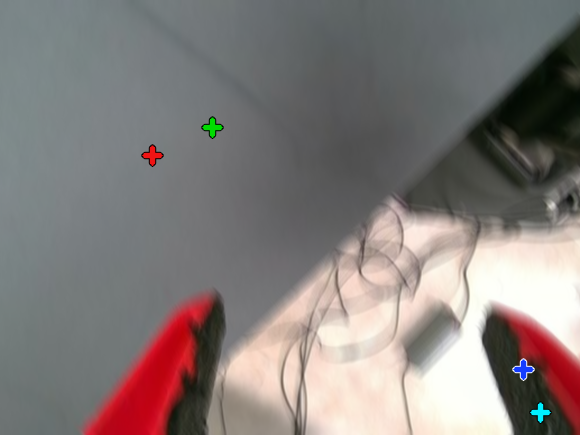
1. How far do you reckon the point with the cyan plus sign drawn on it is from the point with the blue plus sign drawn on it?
0.7 centimeters
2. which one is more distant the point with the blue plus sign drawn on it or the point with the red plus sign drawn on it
the point with the red plus sign drawn on it
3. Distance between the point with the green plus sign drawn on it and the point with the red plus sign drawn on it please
3.5 centimeters
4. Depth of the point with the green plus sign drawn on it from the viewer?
22.5 centimeters
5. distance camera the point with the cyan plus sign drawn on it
7.1 centimeters
